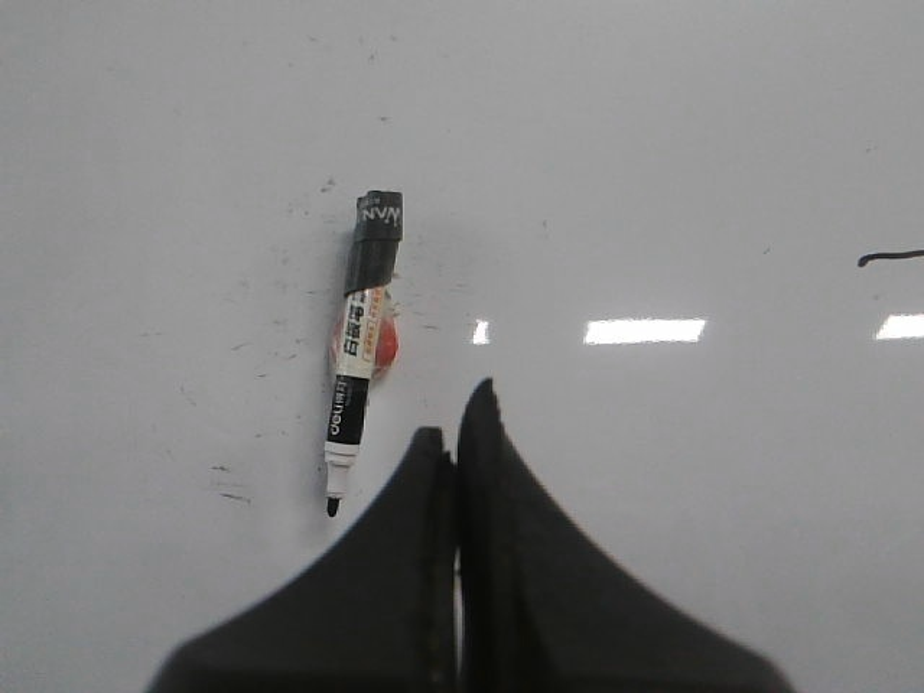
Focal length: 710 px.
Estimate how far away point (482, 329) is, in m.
0.332
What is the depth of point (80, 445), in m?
0.313
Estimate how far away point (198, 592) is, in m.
0.312
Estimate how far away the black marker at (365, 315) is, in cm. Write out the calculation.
Physical size ≈ 14.1 cm
Opposite edges: (337, 509), (383, 192)
Size in pixels = √((383 − 337)² + (509 − 192)²) = 320 px
Distance from the camera = focal length × physical size ÷ size in pixels = 710 × 14.1 ÷ 320 = 31.3 cm
